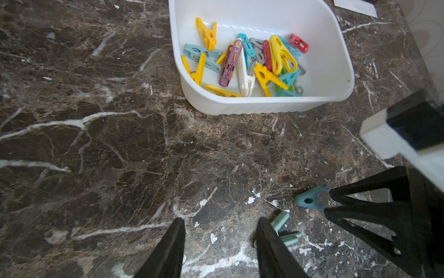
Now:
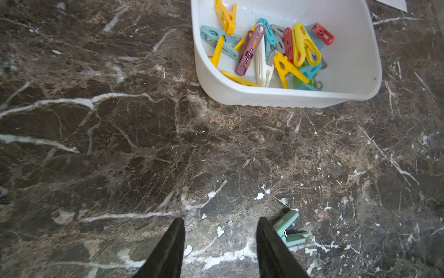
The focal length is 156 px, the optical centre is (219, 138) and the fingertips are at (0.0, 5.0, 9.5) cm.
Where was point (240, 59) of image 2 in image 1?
[223, 72]
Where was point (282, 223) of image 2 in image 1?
[274, 224]
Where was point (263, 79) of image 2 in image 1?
[246, 88]
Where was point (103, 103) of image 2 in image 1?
[93, 123]
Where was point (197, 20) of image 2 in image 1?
[176, 40]
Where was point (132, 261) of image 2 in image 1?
[126, 275]
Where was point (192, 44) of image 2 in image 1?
[174, 62]
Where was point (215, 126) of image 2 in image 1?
[202, 136]
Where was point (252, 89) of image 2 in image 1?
[233, 99]
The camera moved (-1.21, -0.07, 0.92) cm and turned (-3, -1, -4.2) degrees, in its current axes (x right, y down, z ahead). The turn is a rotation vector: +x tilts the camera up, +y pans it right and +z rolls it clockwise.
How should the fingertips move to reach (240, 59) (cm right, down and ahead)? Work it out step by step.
In image 1: (223, 72)
Lens distortion: small
Corrected for the turn = (223, 72) rotated by (3, 1, 4.2) degrees = (231, 63)
Disparity in x = 231 - 240 = -9 px, too small to triangulate
Estimated depth ≈ 20.3 cm
Right of the camera ≈ 2.7 cm
Down from the camera ≈ -9.7 cm
From the fingertips = (right, down, depth) - fingertips = (2.7, -9.7, 20.3) - (0.0, 5.0, 9.5) = (2.7, -14.7, 10.8) cm
Would closing now pinch that exact spot? no
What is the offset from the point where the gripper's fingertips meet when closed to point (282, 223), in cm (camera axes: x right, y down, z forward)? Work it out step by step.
In image 1: (274, 224)
Lens distortion: small
Corrected for the turn = (274, 224) rotated by (3, 1, 4.2) degrees = (269, 218)
Disparity in x = 269 - 282 = -13 px
Pixels from centre = 269 - 219 = 50 px
Depth = (focal length * move right - pixels from centre * move ahead) / disparity = (156 * (-1.21) - 50 * 0.92) / (-13) = (-188.76 - 46) / (-13) = -234.76 / (-13) = 18.1 cm
Right of the camera ≈ 7.3 cm
Down from the camera ≈ 9.2 cm
From the fingertips = (right, down, depth) - fingertips = (7.3, 9.2, 18.1) - (0.0, 5.0, 9.5) = (7.3, 4.2, 8.6) cm
Would closing now pinch that exact spot? no
